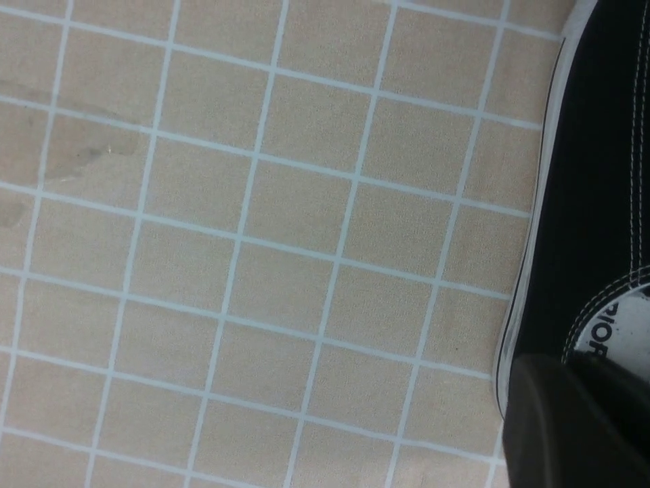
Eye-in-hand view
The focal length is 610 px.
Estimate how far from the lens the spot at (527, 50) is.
Approximately 28.3 centimetres.
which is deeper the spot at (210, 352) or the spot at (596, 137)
The spot at (210, 352).
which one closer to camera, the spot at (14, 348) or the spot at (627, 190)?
The spot at (627, 190).
